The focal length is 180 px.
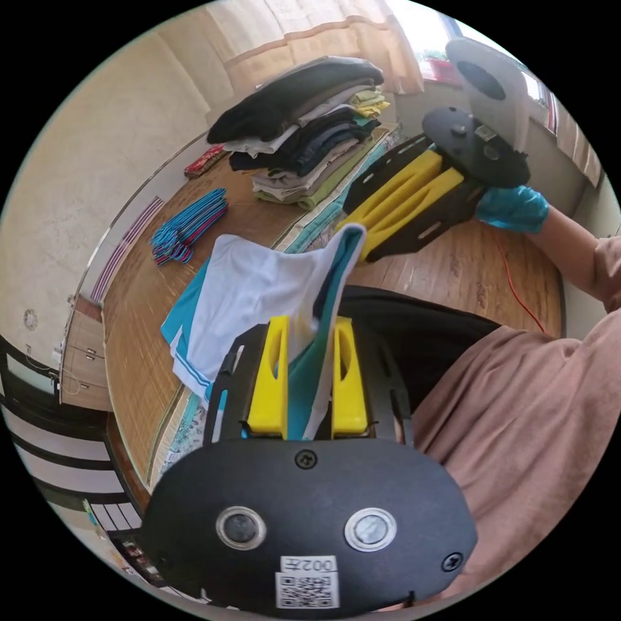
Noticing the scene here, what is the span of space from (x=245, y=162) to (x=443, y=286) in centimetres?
116.7

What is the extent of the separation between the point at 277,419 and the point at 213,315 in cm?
47.7

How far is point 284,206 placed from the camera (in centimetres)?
62.6

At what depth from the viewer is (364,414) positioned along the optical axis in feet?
0.209

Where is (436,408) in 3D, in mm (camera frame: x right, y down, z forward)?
(133, 101, 158)

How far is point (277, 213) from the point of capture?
0.617m

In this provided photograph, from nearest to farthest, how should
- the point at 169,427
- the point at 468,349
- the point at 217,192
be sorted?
the point at 468,349
the point at 169,427
the point at 217,192

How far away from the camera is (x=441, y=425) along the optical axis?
13.9cm

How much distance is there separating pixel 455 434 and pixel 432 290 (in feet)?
3.372

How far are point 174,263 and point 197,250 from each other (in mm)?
180

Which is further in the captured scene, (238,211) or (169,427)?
(238,211)

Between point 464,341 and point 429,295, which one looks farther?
point 429,295

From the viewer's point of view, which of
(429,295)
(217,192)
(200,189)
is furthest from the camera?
(200,189)

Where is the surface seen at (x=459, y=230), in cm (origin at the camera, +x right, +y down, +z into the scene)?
(107.8, -63.1, 100.9)

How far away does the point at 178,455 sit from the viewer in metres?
0.422

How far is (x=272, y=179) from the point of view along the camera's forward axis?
0.557 metres

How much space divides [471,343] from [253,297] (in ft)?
1.456

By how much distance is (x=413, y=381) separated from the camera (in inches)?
7.86

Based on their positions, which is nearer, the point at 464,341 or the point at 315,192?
the point at 464,341

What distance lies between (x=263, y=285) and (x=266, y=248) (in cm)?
13.6

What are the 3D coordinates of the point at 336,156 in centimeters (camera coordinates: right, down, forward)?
(8.3, -60.3, 53.2)

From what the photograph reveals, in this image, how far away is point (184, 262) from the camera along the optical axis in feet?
2.245

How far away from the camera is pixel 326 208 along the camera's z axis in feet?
1.927
